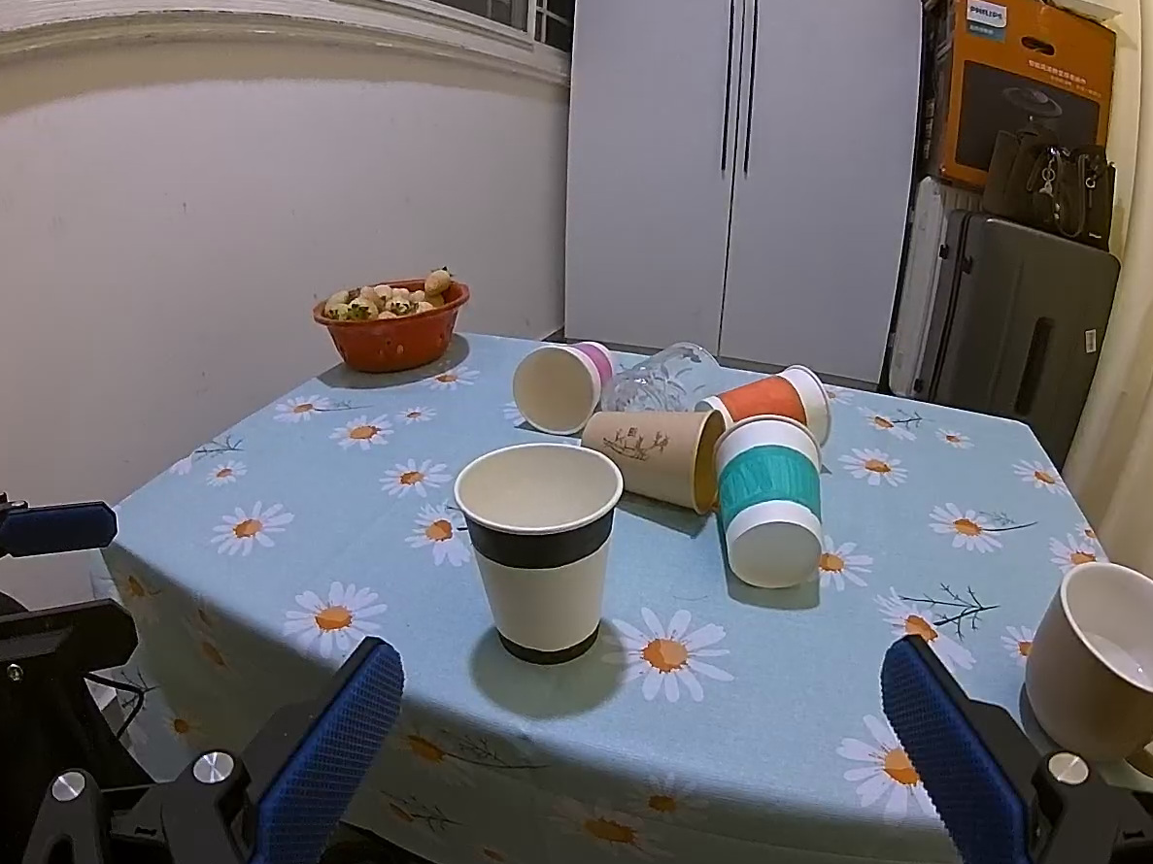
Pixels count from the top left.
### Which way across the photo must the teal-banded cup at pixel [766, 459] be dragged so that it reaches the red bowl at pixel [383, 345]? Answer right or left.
left

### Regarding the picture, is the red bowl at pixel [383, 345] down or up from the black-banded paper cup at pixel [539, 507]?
up

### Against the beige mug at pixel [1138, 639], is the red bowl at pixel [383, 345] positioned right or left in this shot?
left

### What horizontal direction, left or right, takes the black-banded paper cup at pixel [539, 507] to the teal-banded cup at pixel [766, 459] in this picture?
right

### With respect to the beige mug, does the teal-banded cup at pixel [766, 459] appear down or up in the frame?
up

